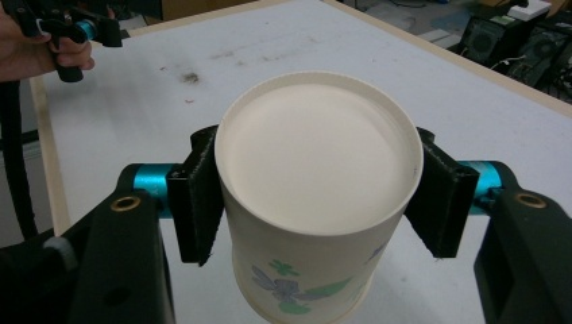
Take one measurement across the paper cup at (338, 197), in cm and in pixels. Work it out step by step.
Real size ≈ 5.0 cm
Opposite edges: (224, 197), (409, 197)
Apparent size = 409 − 224 = 185 px
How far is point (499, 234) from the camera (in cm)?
6.6
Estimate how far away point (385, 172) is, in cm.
8.4
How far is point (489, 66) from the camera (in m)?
1.390
